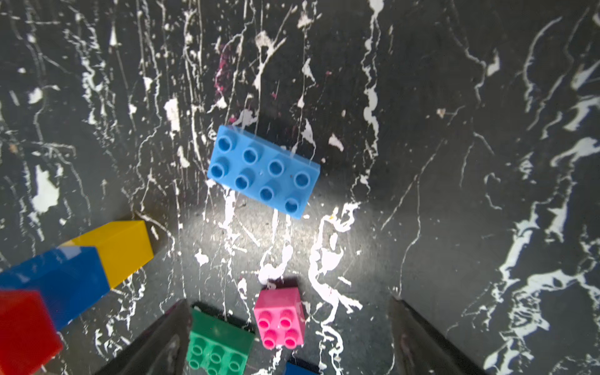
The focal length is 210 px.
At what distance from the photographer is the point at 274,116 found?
134 millimetres

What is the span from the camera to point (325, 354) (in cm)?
17.7

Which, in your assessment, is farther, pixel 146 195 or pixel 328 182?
pixel 146 195

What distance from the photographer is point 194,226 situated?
0.164 m

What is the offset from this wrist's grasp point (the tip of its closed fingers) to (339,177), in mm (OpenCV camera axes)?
(31, -58, 43)

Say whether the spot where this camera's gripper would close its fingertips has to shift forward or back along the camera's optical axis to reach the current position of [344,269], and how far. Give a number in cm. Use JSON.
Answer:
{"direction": "forward", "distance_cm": 5.9}

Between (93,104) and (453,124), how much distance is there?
0.786 ft

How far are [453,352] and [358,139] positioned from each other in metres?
0.101

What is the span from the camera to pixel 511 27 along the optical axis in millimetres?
106

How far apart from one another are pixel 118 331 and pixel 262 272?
0.565 feet

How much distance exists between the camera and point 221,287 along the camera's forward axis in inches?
6.94

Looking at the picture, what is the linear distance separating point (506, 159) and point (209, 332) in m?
0.236

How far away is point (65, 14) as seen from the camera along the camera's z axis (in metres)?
0.138

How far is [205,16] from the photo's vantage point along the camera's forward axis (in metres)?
0.126

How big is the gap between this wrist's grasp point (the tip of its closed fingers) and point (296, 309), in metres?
0.062

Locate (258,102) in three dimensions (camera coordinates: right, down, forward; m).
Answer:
(-0.021, -0.052, 0.134)

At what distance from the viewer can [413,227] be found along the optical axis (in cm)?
13.8

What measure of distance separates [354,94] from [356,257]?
0.335ft

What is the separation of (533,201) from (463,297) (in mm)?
71

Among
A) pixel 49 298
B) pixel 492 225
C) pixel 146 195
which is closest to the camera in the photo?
pixel 49 298

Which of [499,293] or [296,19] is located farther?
[499,293]

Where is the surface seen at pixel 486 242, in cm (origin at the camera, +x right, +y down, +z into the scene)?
(12.4, 3.1, 13.3)

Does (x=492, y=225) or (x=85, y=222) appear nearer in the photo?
(x=492, y=225)

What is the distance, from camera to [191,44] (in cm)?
13.1

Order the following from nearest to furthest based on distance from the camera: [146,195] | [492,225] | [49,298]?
[49,298] < [492,225] < [146,195]

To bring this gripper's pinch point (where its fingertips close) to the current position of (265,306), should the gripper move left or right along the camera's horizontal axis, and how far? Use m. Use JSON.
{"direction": "left", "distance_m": 0.020}

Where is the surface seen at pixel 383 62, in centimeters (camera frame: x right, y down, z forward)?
(5.2, -6.7, 11.8)
